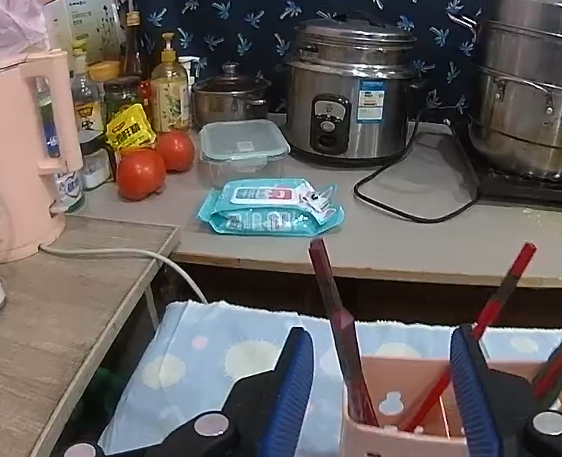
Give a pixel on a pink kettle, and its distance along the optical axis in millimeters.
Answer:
[8, 151], 485 millimeters

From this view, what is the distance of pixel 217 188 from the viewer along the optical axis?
69.5 centimetres

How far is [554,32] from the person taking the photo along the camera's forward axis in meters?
0.568

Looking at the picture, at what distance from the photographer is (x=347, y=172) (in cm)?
83.1

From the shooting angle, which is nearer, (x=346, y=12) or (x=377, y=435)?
(x=377, y=435)

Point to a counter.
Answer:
[453,241]

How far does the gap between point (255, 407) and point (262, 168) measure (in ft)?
2.173

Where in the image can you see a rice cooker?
(350, 99)

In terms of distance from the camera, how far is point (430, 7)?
91.3 cm

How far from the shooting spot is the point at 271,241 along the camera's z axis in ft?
2.057

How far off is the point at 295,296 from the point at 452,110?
712mm

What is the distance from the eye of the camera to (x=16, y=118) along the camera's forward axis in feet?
1.583

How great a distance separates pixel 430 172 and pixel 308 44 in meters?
0.336

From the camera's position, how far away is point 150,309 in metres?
0.587

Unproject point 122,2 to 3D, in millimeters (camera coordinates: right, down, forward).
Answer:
(-444, -576, 1050)

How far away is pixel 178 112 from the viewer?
950mm

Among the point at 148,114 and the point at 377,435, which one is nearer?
the point at 377,435

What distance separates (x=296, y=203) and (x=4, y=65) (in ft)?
1.426

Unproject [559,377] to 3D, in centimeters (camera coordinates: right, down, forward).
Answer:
(16.5, 9.4, 23.0)
